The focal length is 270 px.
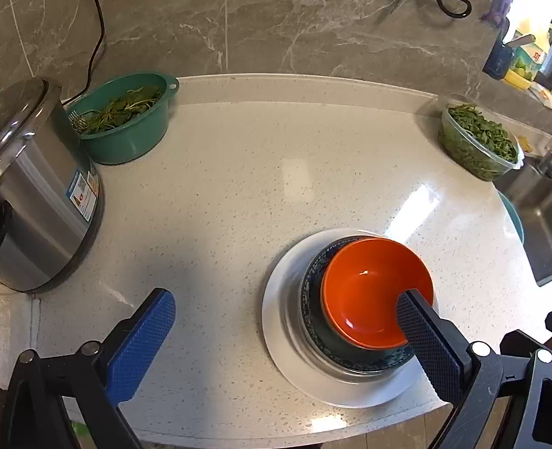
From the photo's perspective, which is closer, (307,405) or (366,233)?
(307,405)

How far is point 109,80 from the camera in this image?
0.394m

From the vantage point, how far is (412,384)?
21.7cm

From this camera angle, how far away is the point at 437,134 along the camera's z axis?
0.447m

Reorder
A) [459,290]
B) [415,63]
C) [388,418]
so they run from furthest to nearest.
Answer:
[415,63], [459,290], [388,418]

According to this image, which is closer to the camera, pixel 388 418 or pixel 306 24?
pixel 388 418

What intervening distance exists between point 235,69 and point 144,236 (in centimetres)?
33.3

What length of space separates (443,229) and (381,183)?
0.370ft

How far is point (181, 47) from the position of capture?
1.227 ft

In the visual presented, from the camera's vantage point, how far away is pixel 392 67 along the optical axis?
1.356 feet

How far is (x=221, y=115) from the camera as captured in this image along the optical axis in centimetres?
39.5

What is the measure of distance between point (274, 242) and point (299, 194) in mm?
74

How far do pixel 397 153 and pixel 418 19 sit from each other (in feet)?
0.862

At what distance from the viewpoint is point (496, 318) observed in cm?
25.4

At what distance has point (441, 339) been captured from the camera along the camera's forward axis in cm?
6.9

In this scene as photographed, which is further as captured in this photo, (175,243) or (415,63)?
(415,63)

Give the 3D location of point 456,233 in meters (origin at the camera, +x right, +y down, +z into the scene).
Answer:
(0.259, 0.015, 0.321)

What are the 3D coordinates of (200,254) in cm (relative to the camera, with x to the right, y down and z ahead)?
(-8.0, 3.1, 27.4)

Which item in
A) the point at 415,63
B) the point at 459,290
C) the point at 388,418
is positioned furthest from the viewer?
the point at 415,63

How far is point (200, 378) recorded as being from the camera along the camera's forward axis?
0.211 meters

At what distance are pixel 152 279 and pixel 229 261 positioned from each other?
8.6 cm

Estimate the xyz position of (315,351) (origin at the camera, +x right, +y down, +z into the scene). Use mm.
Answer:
(34, 114, 219)

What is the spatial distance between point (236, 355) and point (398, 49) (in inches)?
21.24
